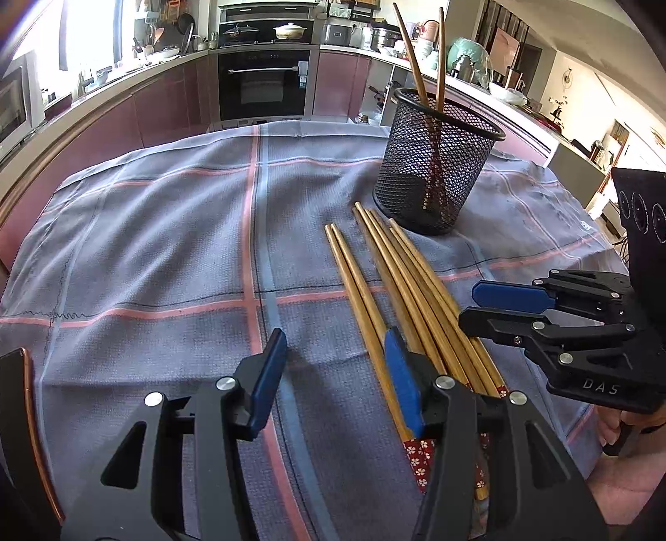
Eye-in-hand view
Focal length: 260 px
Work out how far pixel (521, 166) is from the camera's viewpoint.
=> 0.355 m
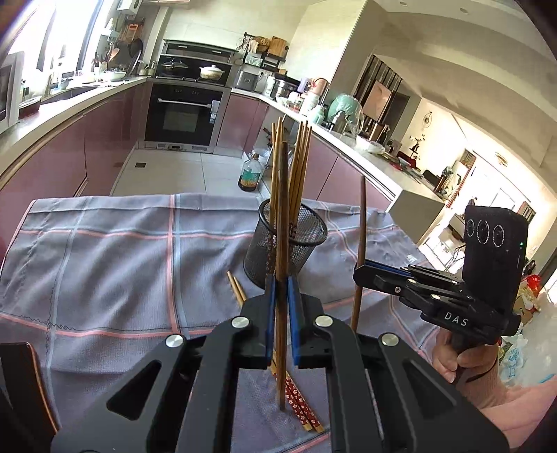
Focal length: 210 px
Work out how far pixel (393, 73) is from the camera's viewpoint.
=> 2.814 m
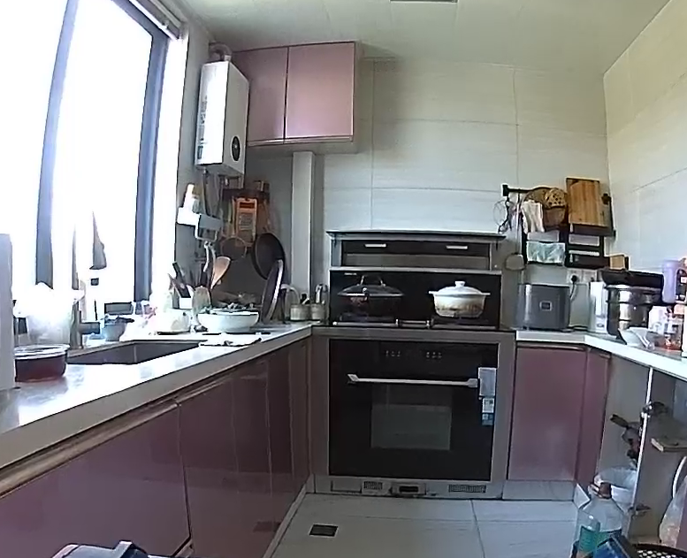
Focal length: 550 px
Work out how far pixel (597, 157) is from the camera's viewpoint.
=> 2.811 m
